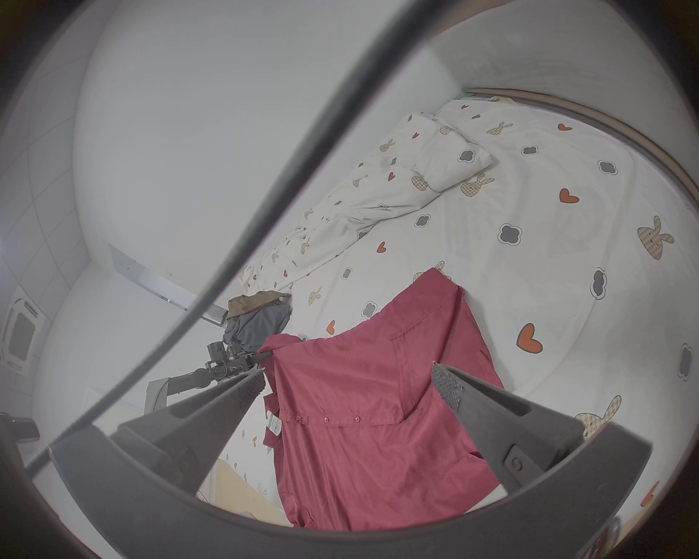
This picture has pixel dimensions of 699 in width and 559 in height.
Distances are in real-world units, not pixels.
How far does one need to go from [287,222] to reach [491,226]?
116.7 cm

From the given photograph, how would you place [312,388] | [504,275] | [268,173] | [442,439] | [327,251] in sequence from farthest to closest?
[268,173] → [327,251] → [312,388] → [504,275] → [442,439]

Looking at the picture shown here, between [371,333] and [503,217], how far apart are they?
36.0cm

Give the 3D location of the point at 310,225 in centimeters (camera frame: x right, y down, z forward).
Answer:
(-20.6, -29.1, 99.3)

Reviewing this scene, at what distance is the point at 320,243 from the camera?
2.513 feet

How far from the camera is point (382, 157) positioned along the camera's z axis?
0.761m

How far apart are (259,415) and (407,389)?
2.085ft

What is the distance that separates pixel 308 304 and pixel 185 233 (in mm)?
1399

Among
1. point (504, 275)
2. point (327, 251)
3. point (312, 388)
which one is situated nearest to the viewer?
point (504, 275)

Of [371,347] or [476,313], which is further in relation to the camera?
[371,347]

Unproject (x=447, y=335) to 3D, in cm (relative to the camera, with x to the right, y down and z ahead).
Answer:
(16.0, 9.1, 27.6)

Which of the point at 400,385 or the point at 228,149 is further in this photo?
the point at 228,149

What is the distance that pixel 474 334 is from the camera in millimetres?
244

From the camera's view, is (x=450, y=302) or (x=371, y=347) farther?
(x=371, y=347)

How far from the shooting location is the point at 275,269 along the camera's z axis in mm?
1127

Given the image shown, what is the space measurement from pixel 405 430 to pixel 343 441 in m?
0.149

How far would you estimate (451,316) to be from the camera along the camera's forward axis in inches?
11.22

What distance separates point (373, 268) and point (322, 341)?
0.800 ft

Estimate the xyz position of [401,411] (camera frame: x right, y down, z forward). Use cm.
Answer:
(8.7, 21.6, 26.5)

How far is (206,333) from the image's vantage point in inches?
109.11

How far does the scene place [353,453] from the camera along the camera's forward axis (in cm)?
27.7

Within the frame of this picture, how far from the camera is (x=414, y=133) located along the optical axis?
0.620m

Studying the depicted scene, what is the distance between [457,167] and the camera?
38.3 centimetres
